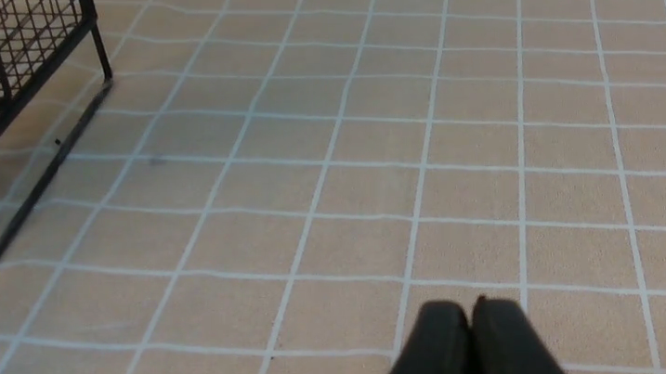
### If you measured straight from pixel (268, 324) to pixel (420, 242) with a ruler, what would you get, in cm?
Approximately 7 cm.

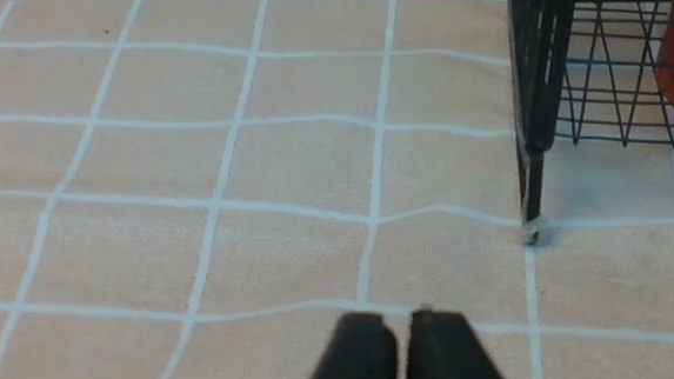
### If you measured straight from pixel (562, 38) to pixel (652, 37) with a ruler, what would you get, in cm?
Approximately 13 cm.

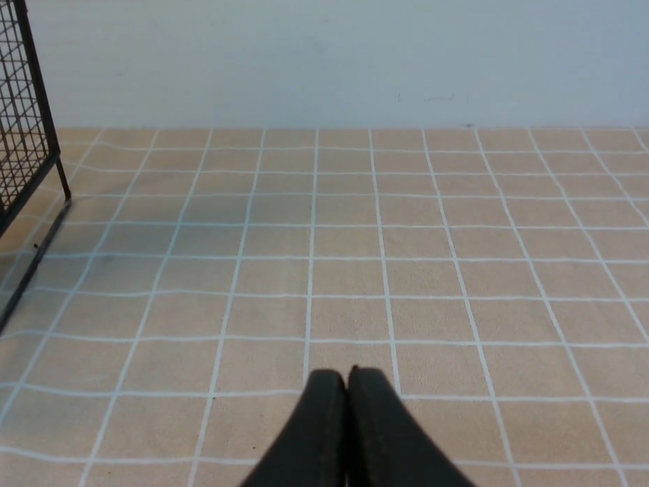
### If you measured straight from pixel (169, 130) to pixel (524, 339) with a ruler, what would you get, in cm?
Approximately 36 cm.

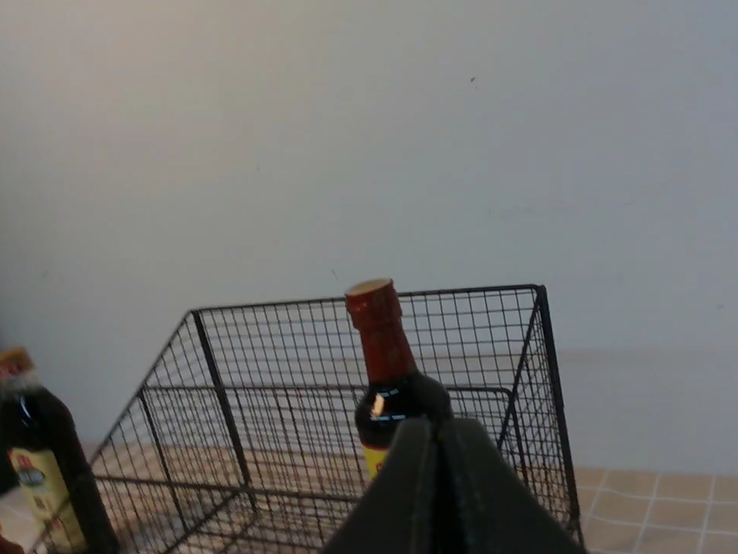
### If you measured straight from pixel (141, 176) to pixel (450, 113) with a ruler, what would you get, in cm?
Approximately 40 cm.

